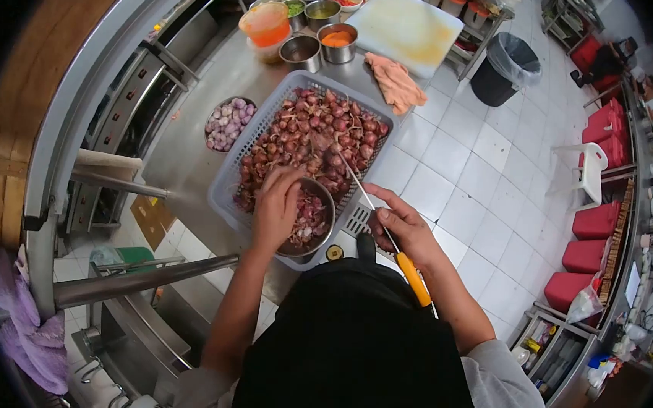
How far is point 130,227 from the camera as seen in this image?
4.817 feet

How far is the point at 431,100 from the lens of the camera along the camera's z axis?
1381 mm

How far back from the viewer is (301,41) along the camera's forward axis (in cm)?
55.6

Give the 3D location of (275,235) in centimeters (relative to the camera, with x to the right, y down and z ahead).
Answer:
(-8.5, 5.1, 37.9)

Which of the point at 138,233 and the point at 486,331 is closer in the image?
the point at 486,331

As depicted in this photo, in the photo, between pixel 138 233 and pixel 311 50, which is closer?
pixel 311 50

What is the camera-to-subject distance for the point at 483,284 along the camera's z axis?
123.1 centimetres

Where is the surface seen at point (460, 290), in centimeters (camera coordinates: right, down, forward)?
(23.3, 15.0, 33.8)

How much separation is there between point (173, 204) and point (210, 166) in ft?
0.65

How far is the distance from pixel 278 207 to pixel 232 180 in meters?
0.24

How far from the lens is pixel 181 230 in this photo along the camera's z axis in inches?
58.63

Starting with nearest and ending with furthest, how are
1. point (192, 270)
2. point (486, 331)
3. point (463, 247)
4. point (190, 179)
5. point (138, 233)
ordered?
1. point (486, 331)
2. point (192, 270)
3. point (190, 179)
4. point (463, 247)
5. point (138, 233)

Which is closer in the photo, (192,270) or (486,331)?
(486,331)

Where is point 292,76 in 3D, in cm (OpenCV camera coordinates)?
(-8.6, -31.6, 51.6)

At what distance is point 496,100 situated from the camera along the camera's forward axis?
1225 mm

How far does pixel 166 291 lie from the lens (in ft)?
3.48

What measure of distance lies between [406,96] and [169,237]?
1.74 m

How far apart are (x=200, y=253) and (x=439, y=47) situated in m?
1.82

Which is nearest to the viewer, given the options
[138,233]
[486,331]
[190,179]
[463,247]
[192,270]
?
[486,331]

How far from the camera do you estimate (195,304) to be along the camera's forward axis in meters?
1.26

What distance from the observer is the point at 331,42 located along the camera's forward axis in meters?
0.58

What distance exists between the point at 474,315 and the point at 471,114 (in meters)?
1.53

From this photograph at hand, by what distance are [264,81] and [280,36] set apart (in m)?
0.17
